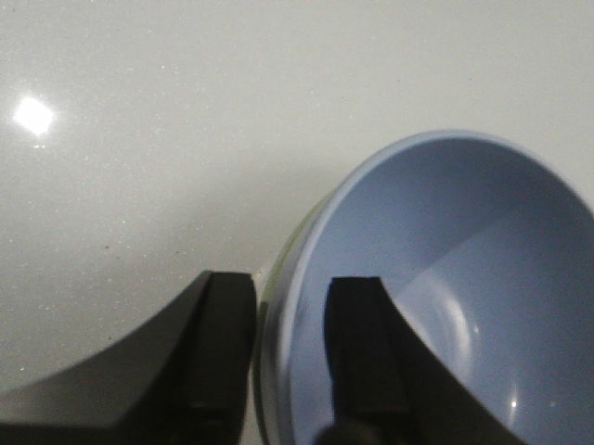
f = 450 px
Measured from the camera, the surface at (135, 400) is 64 mm away.
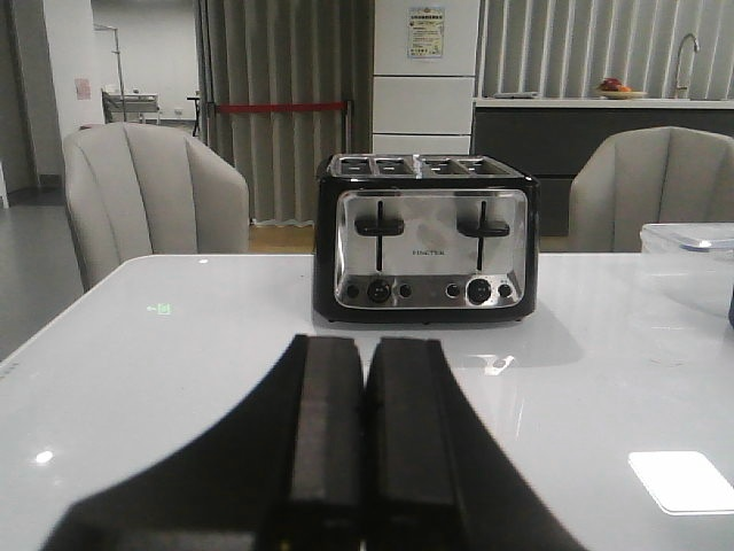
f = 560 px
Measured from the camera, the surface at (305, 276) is 839 mm away.
